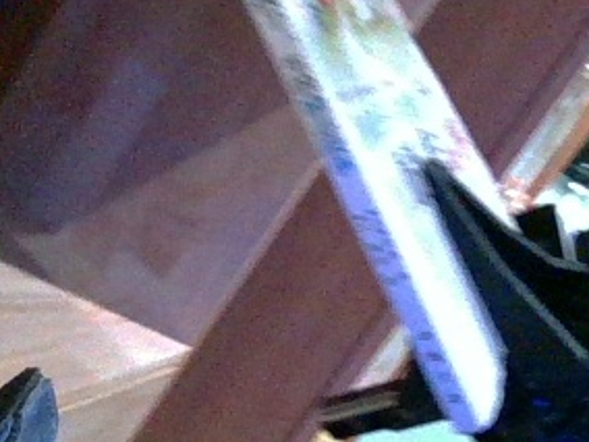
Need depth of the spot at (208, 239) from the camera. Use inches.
about 28.1 in
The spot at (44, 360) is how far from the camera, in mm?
about 557 mm
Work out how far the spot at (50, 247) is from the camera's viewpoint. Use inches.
about 28.7 in
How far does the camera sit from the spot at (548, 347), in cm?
about 26.2 cm
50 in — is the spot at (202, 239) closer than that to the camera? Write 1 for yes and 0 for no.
1
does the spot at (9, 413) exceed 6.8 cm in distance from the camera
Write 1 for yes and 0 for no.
1
